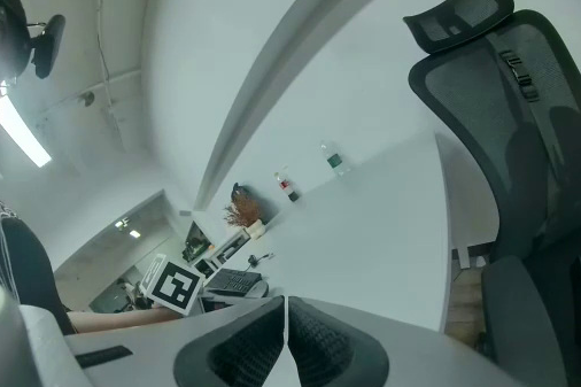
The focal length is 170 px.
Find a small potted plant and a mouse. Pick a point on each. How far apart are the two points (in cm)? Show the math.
Small potted plant: at (243, 213), depth: about 89.2 cm
Mouse: at (258, 291), depth: about 35.2 cm
Difference in the image plane: about 24.2 cm
Depth difference = 89.2 - 35.2 = 54.0 cm
Straight-line distance = sqrt(difference in the image plane^2 + depth difference^2) = sqrt(24.2^2 + 54.0^2) = 59.2 cm
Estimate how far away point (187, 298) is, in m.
0.21
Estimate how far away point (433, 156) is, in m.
0.35
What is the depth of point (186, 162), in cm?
184.1
